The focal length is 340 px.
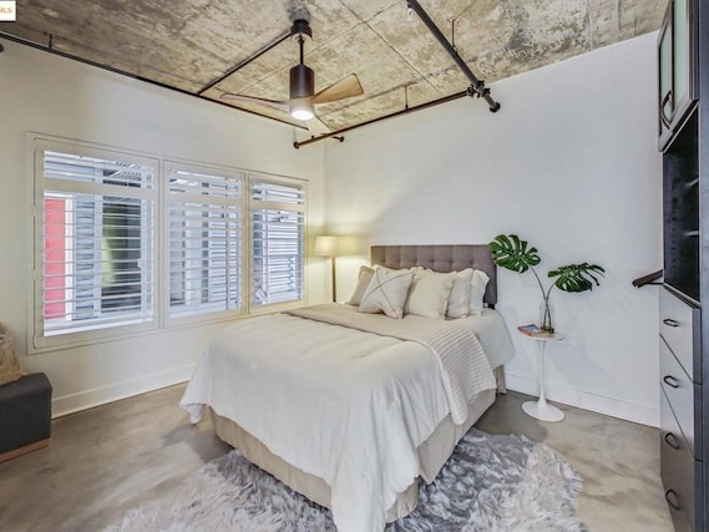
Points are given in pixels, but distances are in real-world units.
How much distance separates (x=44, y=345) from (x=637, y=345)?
4826 millimetres

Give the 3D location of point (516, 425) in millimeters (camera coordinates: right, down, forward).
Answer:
(1259, 1242, 2615)

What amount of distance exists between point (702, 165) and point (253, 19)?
8.99ft

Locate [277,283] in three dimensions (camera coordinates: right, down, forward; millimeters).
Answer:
(-1034, 234, 4470)

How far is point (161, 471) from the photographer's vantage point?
2.08m

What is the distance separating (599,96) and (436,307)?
221cm

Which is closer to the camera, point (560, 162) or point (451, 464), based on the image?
point (451, 464)

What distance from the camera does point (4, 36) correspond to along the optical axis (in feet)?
8.22

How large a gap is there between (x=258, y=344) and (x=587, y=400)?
2.79 metres

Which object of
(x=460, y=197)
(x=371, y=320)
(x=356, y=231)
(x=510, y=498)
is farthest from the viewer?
(x=356, y=231)

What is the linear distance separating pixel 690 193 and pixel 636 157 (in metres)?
0.94

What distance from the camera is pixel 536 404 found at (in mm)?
2955

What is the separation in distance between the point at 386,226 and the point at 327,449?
305cm

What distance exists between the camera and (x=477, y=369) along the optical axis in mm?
2390

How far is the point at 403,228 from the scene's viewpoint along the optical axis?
4.08 meters

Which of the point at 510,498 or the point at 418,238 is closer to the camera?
the point at 510,498

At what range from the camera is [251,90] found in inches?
138

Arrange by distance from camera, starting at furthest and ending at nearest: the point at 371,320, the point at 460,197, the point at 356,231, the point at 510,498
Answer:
1. the point at 356,231
2. the point at 460,197
3. the point at 371,320
4. the point at 510,498

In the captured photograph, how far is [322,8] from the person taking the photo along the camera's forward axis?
234cm

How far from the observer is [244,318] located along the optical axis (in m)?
4.05

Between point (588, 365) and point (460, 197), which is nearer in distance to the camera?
point (588, 365)

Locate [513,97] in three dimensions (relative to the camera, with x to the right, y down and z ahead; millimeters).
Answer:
(1526, -1610, 3219)

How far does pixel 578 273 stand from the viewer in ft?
9.05
